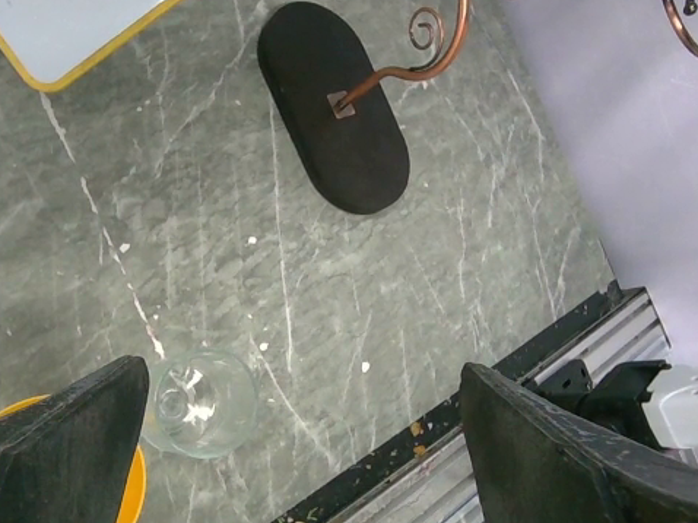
sensor-to-point (656, 357) distance = 0.80 metres
point (343, 233) distance to camera = 0.56 metres
distance camera to point (643, 170) = 0.76 metres
point (297, 178) compared to point (78, 187), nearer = Point (78, 187)
point (189, 155) range from camera = 0.49 metres
